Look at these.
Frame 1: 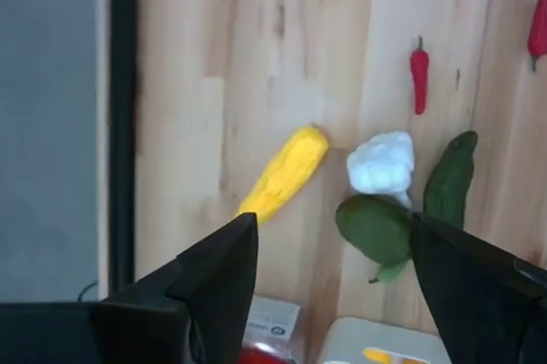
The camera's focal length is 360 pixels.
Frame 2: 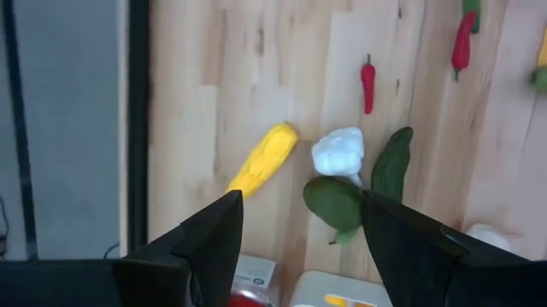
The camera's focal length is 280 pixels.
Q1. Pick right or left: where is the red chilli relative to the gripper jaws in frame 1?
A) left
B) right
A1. B)

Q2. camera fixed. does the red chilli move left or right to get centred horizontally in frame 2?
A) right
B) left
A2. B)

